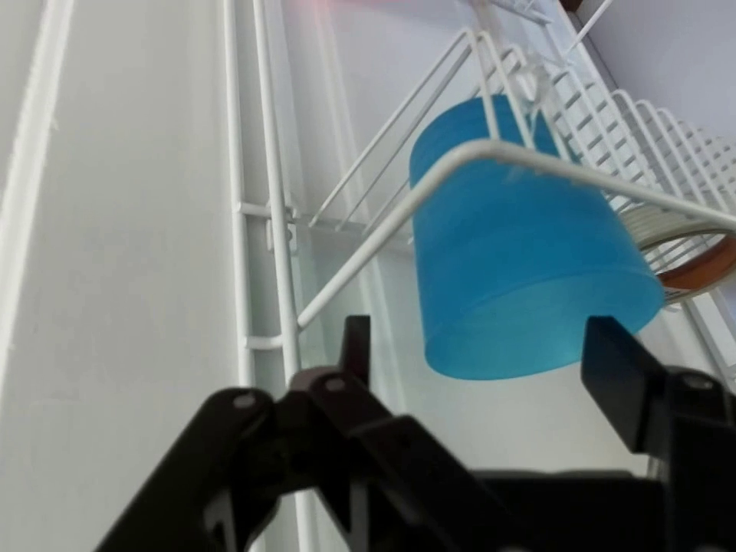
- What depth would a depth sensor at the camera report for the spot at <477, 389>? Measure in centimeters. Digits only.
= 26.3
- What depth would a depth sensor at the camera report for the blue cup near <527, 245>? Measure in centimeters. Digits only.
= 15.9
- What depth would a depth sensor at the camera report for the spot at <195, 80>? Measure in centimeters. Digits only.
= 28.3
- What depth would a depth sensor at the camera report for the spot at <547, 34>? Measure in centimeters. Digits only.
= 53.3
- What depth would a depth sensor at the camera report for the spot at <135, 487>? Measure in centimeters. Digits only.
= 17.3
